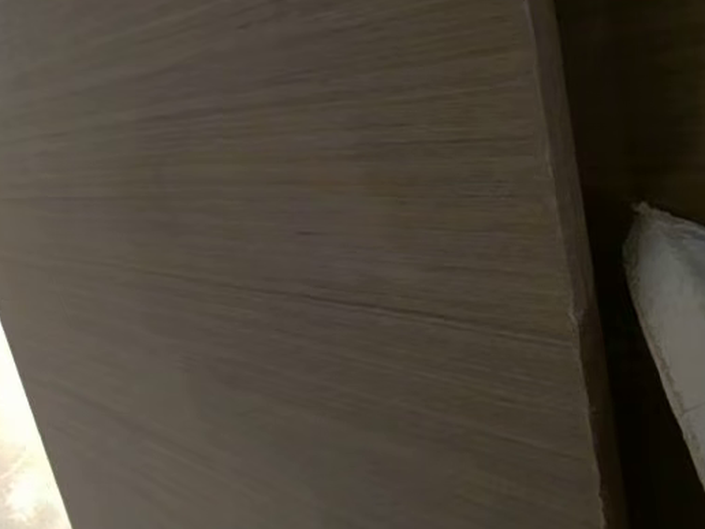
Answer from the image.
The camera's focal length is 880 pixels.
### What's the distance to the point at (109, 287) from the camera position in cm?
Approximately 22 cm.

### Is the camera more than 30 cm away from the point at (407, 291)?
No.

### Between the point at (503, 462) and the point at (48, 336), which is nearer the lens?
The point at (503, 462).

### How much distance separates the camera from the point at (383, 313) in cm?
Approximately 14 cm.

### Give the depth of the point at (407, 264) relative to the camera. Use cm.
Approximately 14 cm.

### Estimate the true distance between the point at (407, 264) and the point at (503, 462). Use cm.
Approximately 3 cm.

### Distance from the point at (48, 336) to the point at (407, 291) in cm?
Approximately 17 cm.

